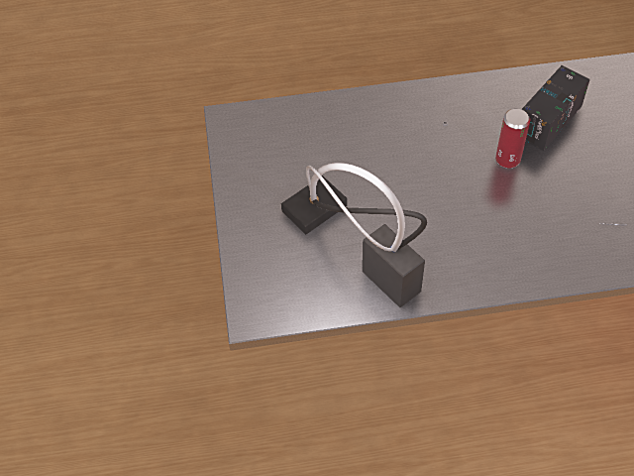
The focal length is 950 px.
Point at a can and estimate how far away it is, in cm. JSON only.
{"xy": [512, 138], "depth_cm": 191.4}
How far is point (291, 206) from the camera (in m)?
1.92
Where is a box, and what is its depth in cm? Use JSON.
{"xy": [555, 105], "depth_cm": 197.8}
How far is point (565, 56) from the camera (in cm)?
310.8
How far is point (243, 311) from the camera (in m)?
1.82
